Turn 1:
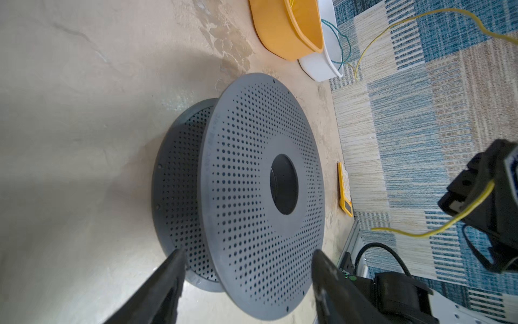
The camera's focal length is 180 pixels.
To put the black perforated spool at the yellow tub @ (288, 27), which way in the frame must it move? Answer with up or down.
up
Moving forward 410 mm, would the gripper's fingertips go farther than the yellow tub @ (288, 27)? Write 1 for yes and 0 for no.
1
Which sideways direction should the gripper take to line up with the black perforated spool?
left
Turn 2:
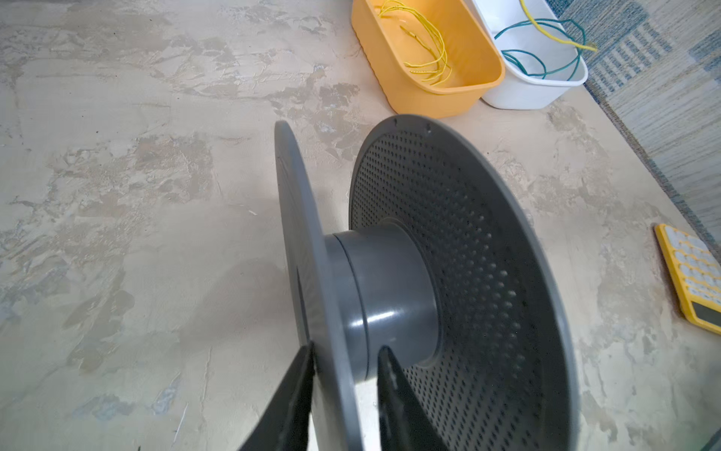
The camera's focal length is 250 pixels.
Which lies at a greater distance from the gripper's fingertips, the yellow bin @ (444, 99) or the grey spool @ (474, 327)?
the yellow bin
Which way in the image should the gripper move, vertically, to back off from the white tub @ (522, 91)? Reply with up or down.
down
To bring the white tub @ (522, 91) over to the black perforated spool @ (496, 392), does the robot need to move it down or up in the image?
down
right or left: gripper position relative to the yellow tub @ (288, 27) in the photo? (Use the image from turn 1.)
left
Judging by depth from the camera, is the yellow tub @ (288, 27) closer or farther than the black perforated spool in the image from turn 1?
farther
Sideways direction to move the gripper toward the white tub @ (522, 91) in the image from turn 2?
right
